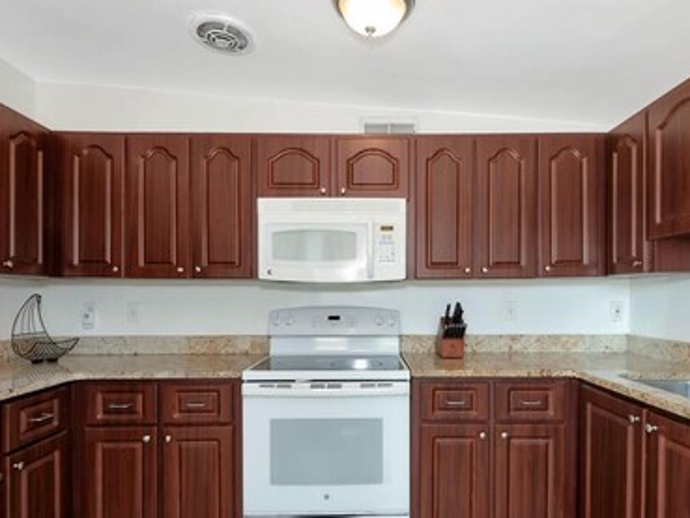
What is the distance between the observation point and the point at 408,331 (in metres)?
2.81

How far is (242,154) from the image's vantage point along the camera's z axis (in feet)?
8.46

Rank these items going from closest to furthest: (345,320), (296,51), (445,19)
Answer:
(445,19)
(296,51)
(345,320)

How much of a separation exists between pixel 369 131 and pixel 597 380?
1750 mm

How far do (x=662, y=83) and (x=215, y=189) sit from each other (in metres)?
2.24

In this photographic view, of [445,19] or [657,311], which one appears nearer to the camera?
[445,19]

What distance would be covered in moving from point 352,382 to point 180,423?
0.83 metres

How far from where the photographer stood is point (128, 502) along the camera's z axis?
2197mm

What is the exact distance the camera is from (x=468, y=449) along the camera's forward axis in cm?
216

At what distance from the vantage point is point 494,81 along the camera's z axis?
7.98 ft

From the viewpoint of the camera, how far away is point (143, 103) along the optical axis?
293cm

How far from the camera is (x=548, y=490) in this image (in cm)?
214

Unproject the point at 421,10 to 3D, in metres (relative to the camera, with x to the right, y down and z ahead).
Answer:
(0.30, -0.96, 1.90)

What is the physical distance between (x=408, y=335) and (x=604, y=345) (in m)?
1.18

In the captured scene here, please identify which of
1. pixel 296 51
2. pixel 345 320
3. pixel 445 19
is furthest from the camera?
pixel 345 320

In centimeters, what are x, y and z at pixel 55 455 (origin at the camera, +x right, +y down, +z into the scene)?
(-125, 86, 210)

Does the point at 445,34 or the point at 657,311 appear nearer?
the point at 445,34

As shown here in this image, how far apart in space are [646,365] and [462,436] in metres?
1.02

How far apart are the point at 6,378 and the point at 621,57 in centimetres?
295

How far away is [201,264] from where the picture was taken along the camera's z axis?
2.56 metres

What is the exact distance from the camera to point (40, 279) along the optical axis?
2751mm

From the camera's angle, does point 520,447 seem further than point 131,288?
No

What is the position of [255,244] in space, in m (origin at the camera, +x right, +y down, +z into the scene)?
(-0.46, -0.07, 2.55)
